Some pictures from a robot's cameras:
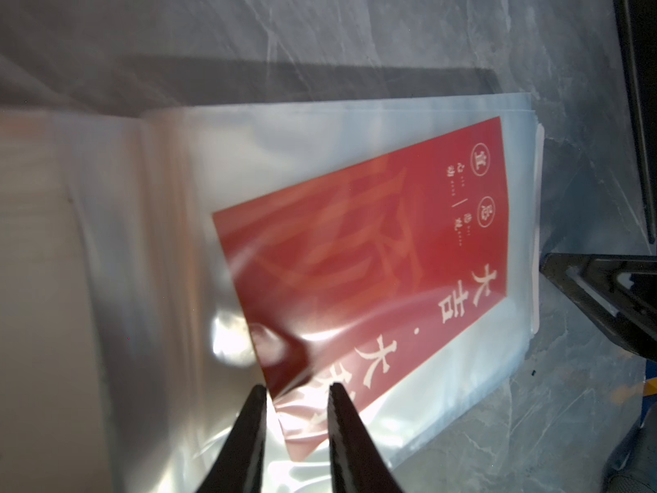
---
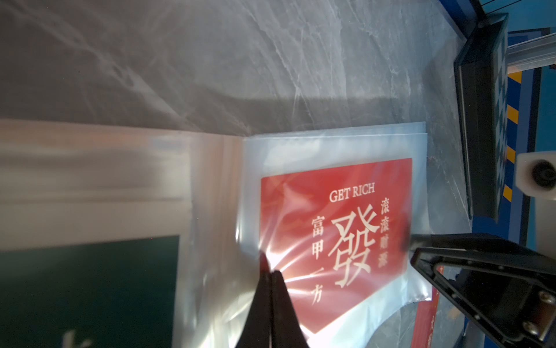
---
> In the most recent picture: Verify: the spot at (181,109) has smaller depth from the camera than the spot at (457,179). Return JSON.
{"value": true}
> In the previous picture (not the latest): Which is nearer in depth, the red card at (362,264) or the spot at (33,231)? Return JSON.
{"value": "spot at (33,231)"}
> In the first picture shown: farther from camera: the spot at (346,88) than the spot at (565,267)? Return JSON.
{"value": false}
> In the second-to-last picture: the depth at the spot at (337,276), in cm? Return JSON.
{"value_cm": 10.5}
